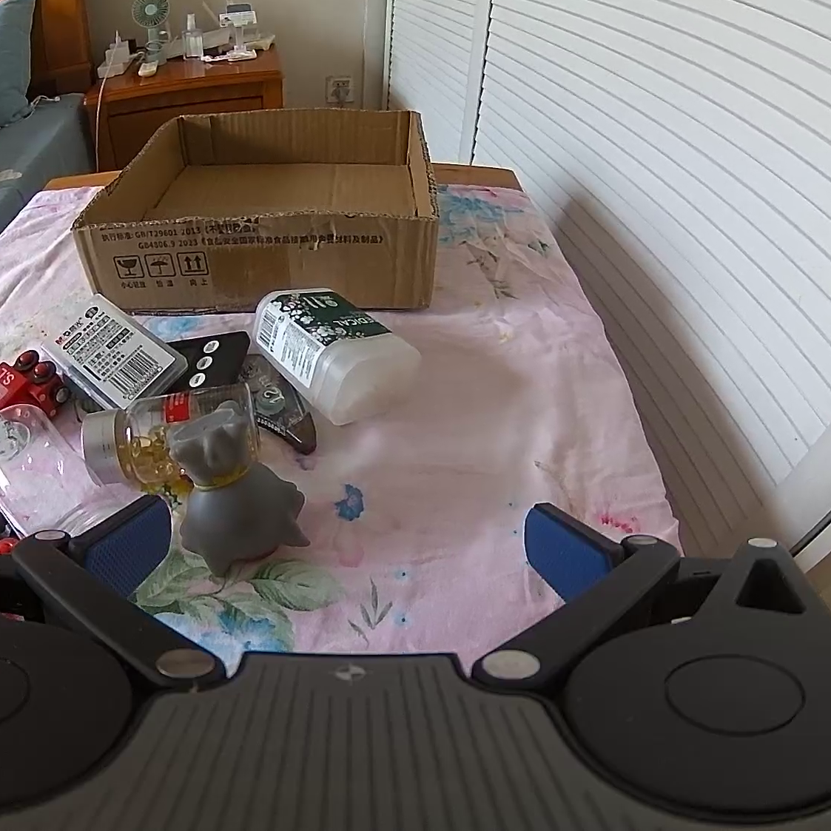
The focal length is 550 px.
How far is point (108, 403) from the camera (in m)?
0.300
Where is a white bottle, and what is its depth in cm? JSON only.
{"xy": [341, 358], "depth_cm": 28.4}
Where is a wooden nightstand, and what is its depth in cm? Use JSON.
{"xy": [185, 87], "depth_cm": 109.3}
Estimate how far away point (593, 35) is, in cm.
48.9
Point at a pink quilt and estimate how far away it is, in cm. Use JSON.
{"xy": [518, 415], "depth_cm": 32.1}
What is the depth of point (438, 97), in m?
1.086
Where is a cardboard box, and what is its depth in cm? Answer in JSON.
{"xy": [345, 188], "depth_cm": 50.5}
